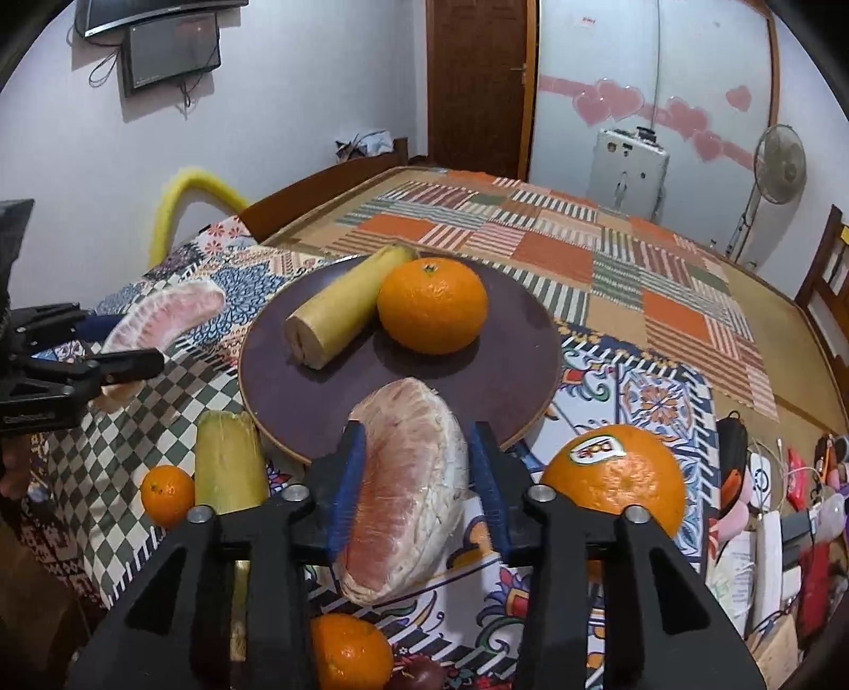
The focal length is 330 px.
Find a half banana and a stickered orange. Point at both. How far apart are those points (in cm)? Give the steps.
Half banana: pixel (345, 303), depth ≈ 18.5 cm
Stickered orange: pixel (621, 478), depth ≈ 9.2 cm
Difference in the image plane ≈ 13.3 cm
Depth difference = 18.5 - 9.2 = 9.3 cm
Distance = sqrt(difference in the image plane^2 + depth difference^2) = sqrt(13.3^2 + 9.3^2) = 16.2 cm
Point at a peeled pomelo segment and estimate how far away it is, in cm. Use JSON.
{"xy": [409, 483], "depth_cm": 9.5}
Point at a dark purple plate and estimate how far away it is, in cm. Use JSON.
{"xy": [520, 340], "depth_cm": 19.6}
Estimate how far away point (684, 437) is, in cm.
15.3
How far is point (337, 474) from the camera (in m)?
0.08
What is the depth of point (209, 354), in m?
0.22
